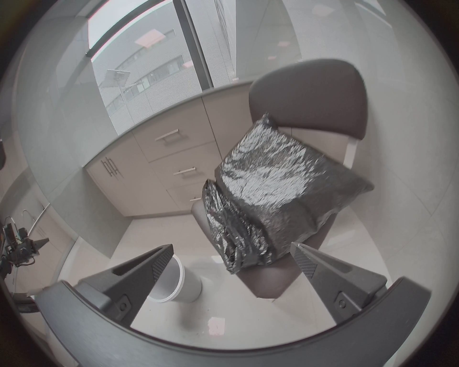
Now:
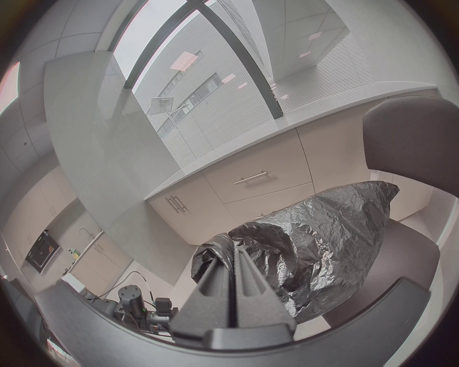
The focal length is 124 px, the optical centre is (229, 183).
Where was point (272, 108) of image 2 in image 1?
[204, 89]
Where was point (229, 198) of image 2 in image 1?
[152, 156]
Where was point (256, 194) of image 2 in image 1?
[173, 151]
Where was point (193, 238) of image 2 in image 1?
[127, 207]
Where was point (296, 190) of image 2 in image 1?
[203, 149]
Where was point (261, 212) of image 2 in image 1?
[178, 169]
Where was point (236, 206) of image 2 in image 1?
[159, 165]
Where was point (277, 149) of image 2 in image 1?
[187, 113]
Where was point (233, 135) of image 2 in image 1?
hidden
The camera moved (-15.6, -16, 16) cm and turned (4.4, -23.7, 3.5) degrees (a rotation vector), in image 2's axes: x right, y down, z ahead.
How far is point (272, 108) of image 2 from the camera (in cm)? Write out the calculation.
Same point in image 1: (204, 89)
Lens distortion: too large to triangulate
Estimated depth: about 67.9 cm
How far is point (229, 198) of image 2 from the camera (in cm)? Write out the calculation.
Same point in image 1: (152, 156)
Lens distortion: too large to triangulate
Estimated depth: about 63.1 cm
